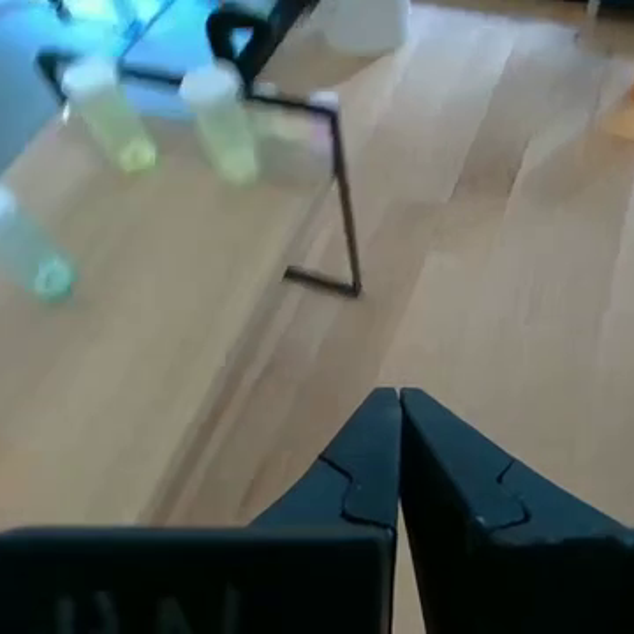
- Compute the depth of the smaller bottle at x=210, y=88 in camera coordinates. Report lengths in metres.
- About 0.274 m.
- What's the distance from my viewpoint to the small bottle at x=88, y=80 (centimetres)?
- I'd say 28.6 cm.
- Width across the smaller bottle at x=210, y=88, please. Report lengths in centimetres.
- roughly 2.7 cm
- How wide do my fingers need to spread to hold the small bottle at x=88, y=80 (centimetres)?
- My estimate is 2.5 cm.
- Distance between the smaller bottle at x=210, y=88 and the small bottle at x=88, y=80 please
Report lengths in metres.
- approx 0.067 m
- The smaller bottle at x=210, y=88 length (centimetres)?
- I make the smaller bottle at x=210, y=88 about 6.6 cm.
